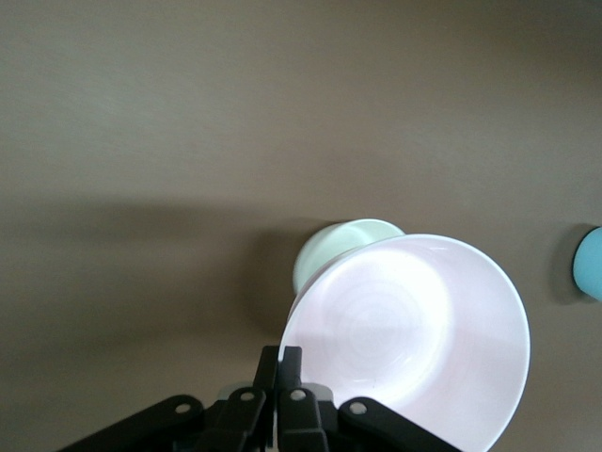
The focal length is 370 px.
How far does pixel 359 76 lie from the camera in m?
0.329

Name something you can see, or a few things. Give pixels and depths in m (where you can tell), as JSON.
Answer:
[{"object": "white bowl", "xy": [328, 250]}, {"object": "pink bowl", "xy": [414, 330], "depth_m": 0.199}]

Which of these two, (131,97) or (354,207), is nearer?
(131,97)

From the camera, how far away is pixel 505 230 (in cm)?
43.8

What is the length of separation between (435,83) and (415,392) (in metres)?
0.294

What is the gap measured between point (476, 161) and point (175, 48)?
321 mm

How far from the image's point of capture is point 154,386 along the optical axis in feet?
1.029

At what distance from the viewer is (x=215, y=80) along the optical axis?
28.6 centimetres

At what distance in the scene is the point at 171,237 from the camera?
297 millimetres

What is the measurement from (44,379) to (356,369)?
248 millimetres

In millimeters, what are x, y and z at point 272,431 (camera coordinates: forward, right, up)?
(128, -11, -71)

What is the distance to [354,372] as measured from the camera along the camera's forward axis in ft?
0.646

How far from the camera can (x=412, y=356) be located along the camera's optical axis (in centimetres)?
20.0

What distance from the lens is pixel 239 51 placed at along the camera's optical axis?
0.944ft

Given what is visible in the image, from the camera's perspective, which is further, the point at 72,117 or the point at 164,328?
the point at 164,328

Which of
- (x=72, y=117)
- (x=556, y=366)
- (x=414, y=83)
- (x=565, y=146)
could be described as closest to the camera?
(x=72, y=117)

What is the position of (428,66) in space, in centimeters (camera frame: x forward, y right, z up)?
(35.4, 12.2, 16.0)

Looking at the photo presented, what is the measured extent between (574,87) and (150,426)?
0.547 m
